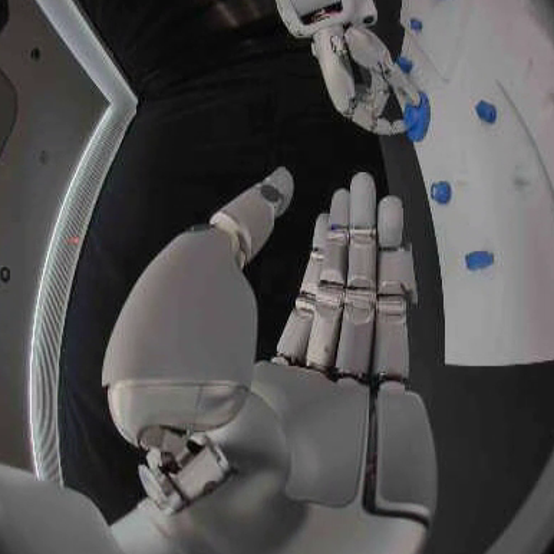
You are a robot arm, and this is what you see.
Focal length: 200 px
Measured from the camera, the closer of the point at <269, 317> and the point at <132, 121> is the point at <269, 317>.
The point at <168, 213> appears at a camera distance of 78.1 cm.
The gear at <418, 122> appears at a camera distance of 18.9 cm.
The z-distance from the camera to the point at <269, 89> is 83.7 cm.
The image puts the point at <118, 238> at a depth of 81.9 cm.
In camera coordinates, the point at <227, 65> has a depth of 97.6 cm.
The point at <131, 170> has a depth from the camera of 93.6 cm.
